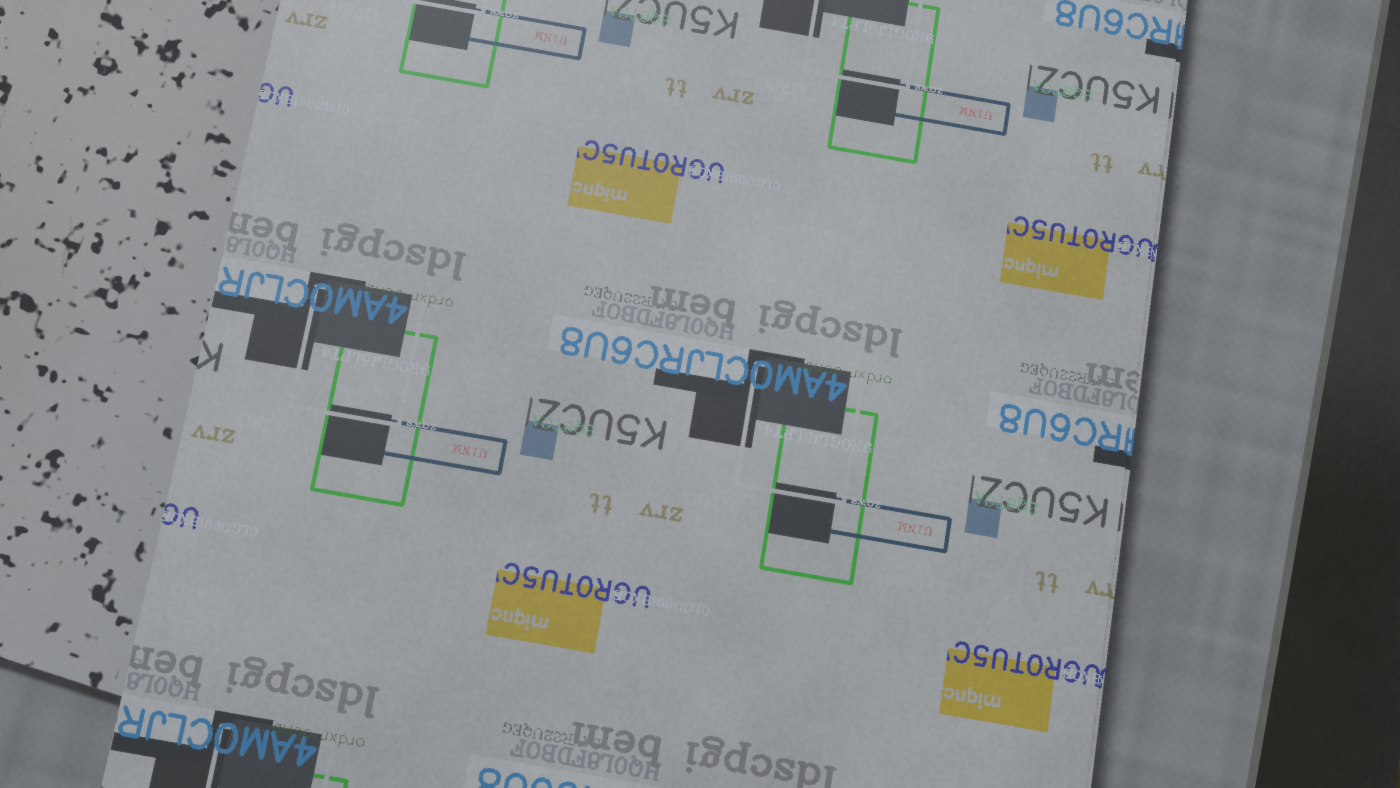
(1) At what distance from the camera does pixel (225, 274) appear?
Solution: around 41.4 cm
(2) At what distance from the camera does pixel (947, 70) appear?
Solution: around 43.1 cm
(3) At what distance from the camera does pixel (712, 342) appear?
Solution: around 41.6 cm
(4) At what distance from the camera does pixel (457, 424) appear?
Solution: around 41.0 cm
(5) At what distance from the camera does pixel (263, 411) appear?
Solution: around 40.8 cm
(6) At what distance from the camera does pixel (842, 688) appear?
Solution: around 40.2 cm
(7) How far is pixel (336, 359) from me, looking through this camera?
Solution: around 41.1 cm
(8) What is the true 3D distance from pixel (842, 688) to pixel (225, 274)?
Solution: around 12.1 cm
